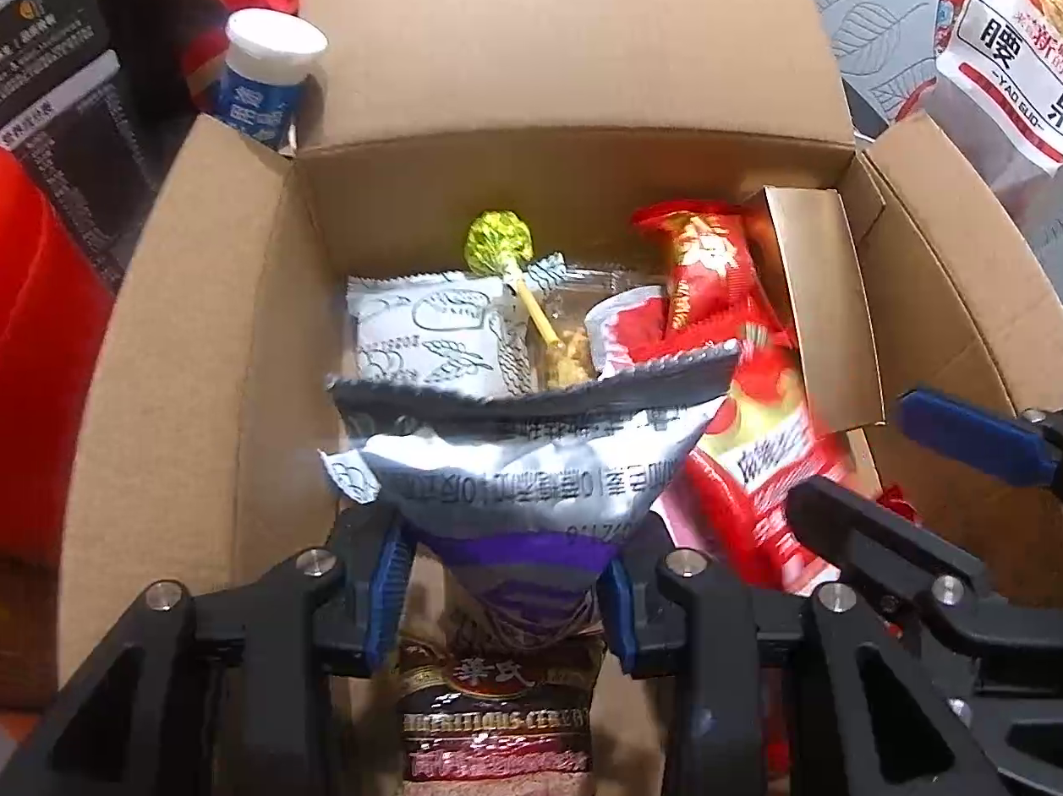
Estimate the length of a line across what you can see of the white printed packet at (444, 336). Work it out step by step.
Real size: about 5.8 cm
Opposite edges: (355, 342), (525, 331)
Size in pixels = sqrt((525 - 355)^2 + (342 - 331)^2) = 170 px
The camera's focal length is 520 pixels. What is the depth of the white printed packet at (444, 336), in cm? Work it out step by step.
Distance = focal length * real size / size in pixels = 520 * 5.8 / 170 = 17.7 cm
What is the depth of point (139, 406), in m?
0.086
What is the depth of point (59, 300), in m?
0.094
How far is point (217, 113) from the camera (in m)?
0.139
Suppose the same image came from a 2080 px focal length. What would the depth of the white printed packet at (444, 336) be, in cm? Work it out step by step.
Distance = focal length * real size / size in pixels = 2080 * 5.8 / 170 = 71.0 cm
